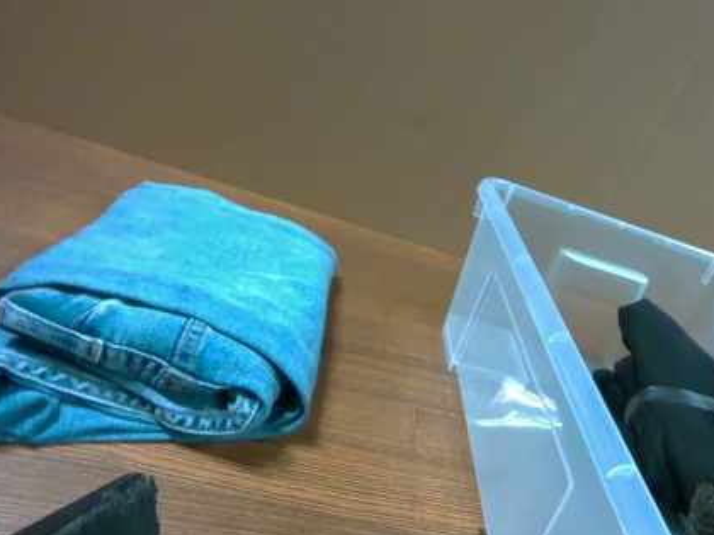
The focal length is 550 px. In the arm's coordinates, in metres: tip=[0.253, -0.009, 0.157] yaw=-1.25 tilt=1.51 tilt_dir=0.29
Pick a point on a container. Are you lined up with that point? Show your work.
Container: pixel (560, 264)
Going straight down, the gripper lands: below the image
Error right in the image ~ 0.152 m
Error up in the image ~ 0.368 m
Image right, in the arm's axes = (cos(yaw), sin(yaw)) = (cos(-1.25), sin(-1.25)) = (0.315, -0.949)
Image up, in the arm's axes = (-sin(yaw), cos(yaw)) = (0.949, 0.315)
Move = error right * image right + error up * image up = 0.152 * (0.315, -0.949) + 0.368 * (0.949, 0.315) = (0.397, -0.028) m
Goal = tip + move = (0.253, -0.009) + (0.397, -0.028) = (0.650, -0.037) m
Distance to move = sqrt(0.397**2 + (-0.028)**2) = 0.398 m
Lined up (within 0.02 m)? 0.398 >= 0.02, so no
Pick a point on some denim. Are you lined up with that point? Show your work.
Denim: pixel (148, 345)
Going straight down, the gripper lands: below the image
Error right in the image ~ -0.105 m
Error up in the image ~ 0.168 m
Image right, in the arm's axes = (cos(yaw), sin(yaw)) = (cos(-1.25), sin(-1.25)) = (0.315, -0.949)
Image up, in the arm's axes = (-sin(yaw), cos(yaw)) = (0.949, 0.315)
Move = error right * image right + error up * image up = -0.105 * (0.315, -0.949) + 0.168 * (0.949, 0.315) = (0.126, 0.153) m
Goal = tip + move = (0.253, -0.009) + (0.126, 0.153) = (0.379, 0.144) m
Distance to move = sqrt(0.126**2 + 0.153**2) = 0.198 m
Lined up (within 0.02 m)? 0.198 >= 0.02, so no
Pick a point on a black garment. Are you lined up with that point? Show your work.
Black garment: pixel (689, 442)
Going straight down, the gripper lands: below the image
Error right in the image ~ 0.179 m
Error up in the image ~ 0.154 m
Image right, in the arm's axes = (cos(yaw), sin(yaw)) = (cos(-1.25), sin(-1.25)) = (0.315, -0.949)
Image up, in the arm's axes = (-sin(yaw), cos(yaw)) = (0.949, 0.315)
Move = error right * image right + error up * image up = 0.179 * (0.315, -0.949) + 0.154 * (0.949, 0.315) = (0.203, -0.121) m
Goal = tip + move = (0.253, -0.009) + (0.203, -0.121) = (0.456, -0.130) m
Distance to move = sqrt(0.203**2 + (-0.121)**2) = 0.236 m
Lined up (within 0.02 m)? 0.236 >= 0.02, so no
